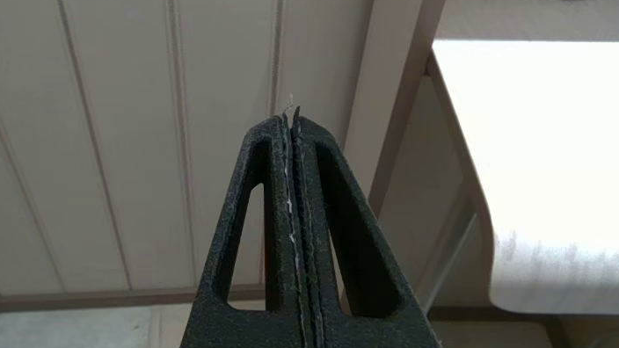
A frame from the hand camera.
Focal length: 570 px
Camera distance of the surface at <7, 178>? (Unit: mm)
795 mm
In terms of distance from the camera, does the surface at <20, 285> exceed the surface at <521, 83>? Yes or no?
Yes
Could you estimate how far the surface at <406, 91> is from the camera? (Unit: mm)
542 mm
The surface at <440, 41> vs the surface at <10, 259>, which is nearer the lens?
The surface at <440, 41>
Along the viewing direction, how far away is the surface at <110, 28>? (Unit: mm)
638 mm
